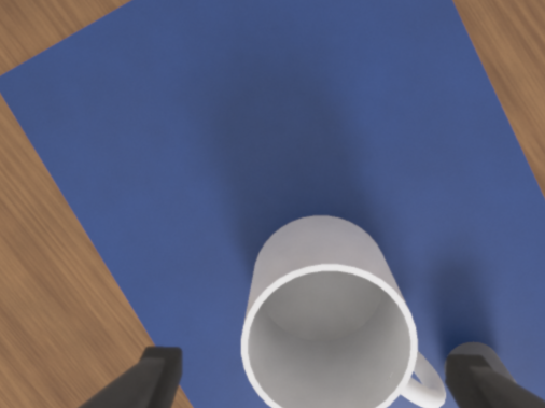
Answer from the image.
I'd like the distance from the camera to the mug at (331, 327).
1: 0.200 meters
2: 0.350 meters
2: 0.350 meters
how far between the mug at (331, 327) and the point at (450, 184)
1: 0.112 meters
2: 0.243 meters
1: 0.112 meters
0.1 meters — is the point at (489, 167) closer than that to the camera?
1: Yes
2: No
2: No
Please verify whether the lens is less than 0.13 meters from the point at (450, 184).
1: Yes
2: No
2: No
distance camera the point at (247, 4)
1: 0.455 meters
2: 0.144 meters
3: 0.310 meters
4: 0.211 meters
3: 0.310 meters
